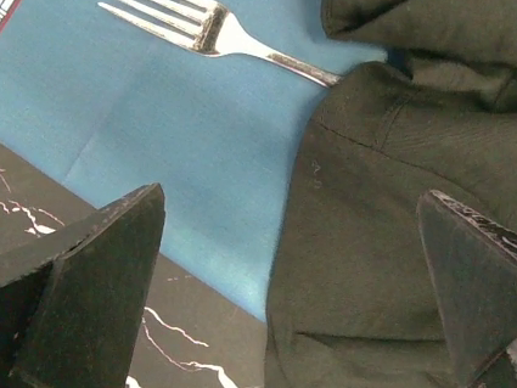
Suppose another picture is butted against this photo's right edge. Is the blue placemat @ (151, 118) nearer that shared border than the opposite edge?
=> no
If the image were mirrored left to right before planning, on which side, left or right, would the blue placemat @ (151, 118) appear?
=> right
